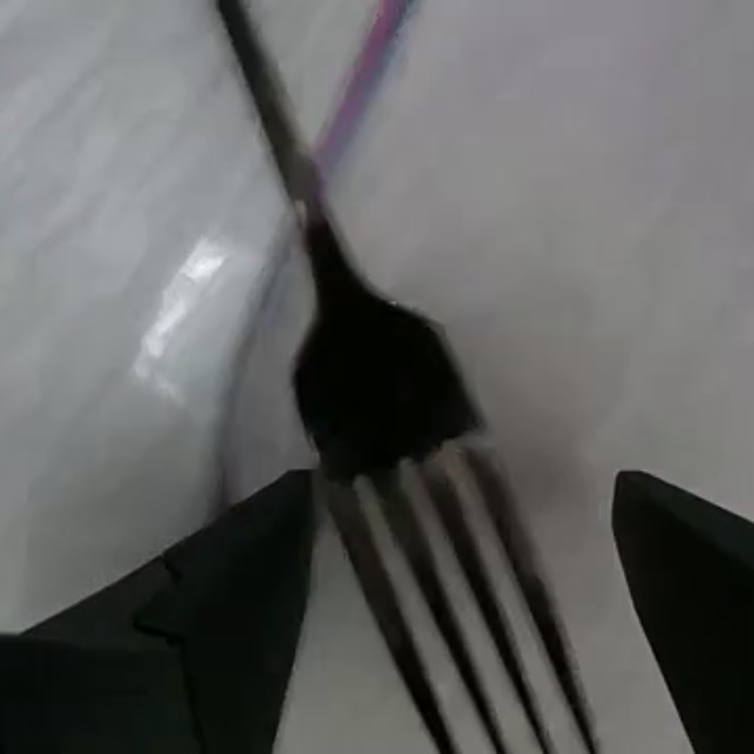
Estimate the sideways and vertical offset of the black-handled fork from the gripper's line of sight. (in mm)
12 to the left and 11 up
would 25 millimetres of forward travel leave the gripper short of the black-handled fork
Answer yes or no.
No.
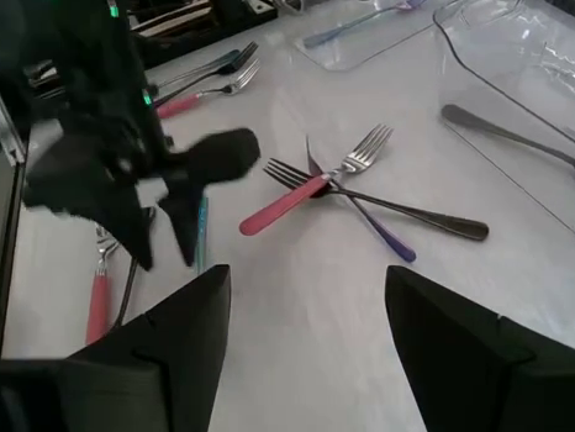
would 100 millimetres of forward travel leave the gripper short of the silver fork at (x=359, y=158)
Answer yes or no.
Yes.
